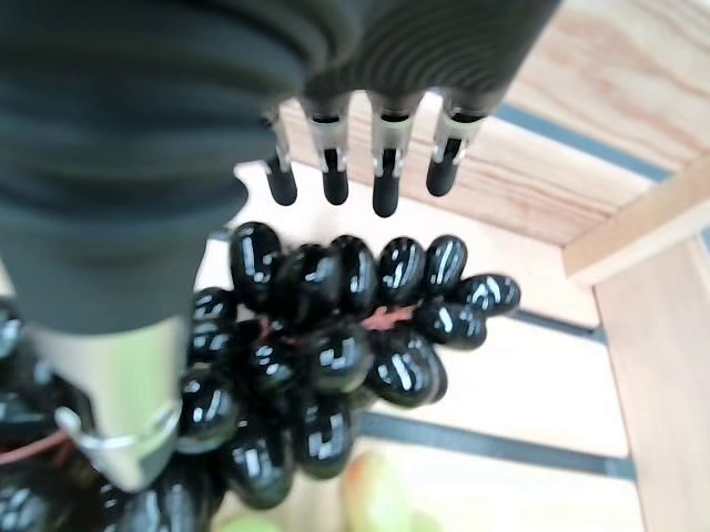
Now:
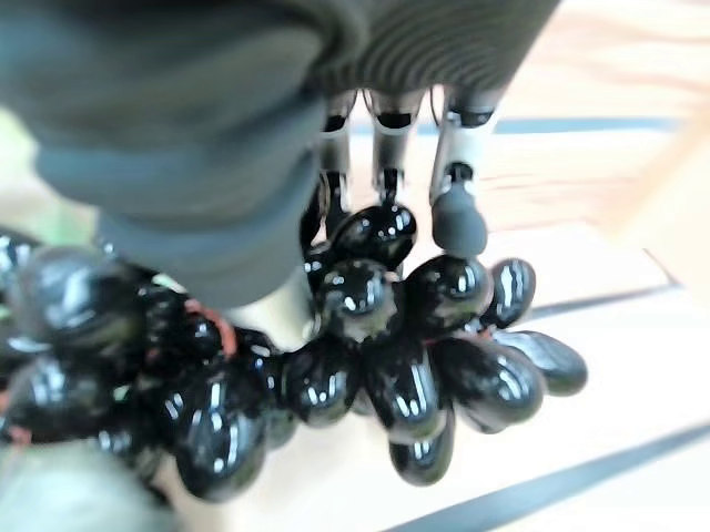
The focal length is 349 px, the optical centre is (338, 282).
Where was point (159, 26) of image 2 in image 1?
on the gripper
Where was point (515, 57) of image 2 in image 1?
on the gripper
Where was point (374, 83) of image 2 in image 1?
on the gripper
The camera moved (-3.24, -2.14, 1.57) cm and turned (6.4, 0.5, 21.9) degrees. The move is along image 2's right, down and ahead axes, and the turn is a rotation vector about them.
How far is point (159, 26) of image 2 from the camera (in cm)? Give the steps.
Same point in image 1: it moves with the camera, so can't triangulate
Depth by eye ≈ 2.9 cm
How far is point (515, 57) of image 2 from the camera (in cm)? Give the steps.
Same point in image 1: it moves with the camera, so can't triangulate
Depth by eye ≈ 5.1 cm
